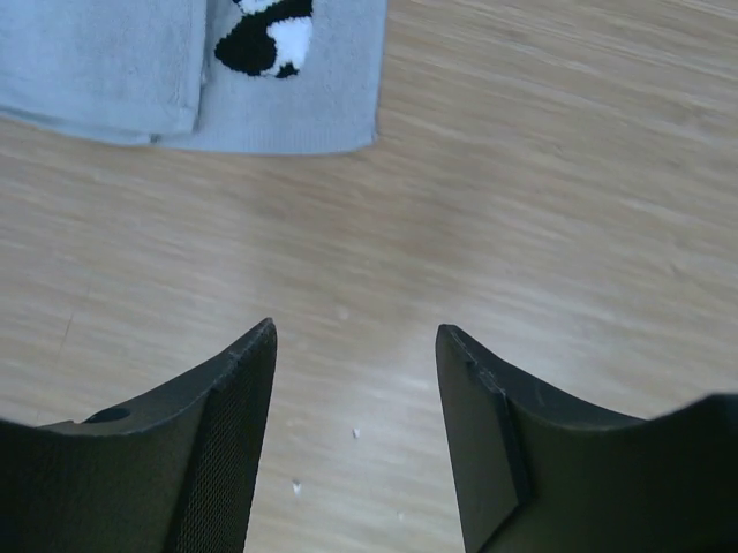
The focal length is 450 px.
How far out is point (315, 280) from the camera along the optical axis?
257mm

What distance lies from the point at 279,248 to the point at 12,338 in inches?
6.75

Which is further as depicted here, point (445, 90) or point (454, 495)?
point (454, 495)

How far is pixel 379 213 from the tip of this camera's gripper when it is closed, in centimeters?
11.6

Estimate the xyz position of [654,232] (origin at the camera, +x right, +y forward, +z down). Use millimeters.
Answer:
(157, 248, -26)

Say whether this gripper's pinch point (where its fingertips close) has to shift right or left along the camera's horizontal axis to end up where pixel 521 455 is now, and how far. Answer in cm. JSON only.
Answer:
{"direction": "right", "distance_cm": 2.8}

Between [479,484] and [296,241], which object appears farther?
[296,241]

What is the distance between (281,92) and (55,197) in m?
0.14

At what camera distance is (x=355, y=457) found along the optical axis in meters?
0.27

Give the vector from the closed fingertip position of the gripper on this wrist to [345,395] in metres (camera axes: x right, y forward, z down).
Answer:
(-0.011, 0.116, 0.050)

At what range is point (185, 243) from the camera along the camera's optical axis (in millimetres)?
257

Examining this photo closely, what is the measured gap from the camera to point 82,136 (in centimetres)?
24.8

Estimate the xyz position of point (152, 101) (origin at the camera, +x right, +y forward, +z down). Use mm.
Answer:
(-115, 238, -94)

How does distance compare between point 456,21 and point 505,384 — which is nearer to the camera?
point 505,384

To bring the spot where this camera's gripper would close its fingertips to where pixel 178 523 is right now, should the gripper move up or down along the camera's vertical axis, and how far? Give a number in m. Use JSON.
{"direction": "down", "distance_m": 0.020}

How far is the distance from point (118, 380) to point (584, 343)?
0.900 ft

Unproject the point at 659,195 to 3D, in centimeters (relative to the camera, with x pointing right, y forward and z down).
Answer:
(15.8, 24.6, -4.6)

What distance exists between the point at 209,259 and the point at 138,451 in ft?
0.70

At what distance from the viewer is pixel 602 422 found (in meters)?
0.07

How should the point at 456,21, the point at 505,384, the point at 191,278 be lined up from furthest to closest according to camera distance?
the point at 191,278 > the point at 456,21 > the point at 505,384

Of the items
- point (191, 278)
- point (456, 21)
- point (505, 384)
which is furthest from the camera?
point (191, 278)

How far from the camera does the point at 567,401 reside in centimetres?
8.4

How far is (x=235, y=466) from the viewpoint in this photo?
0.10 meters

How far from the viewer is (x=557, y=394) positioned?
8.8cm

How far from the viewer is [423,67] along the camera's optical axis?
241 mm

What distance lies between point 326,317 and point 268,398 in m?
0.12

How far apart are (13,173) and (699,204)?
38.5 cm
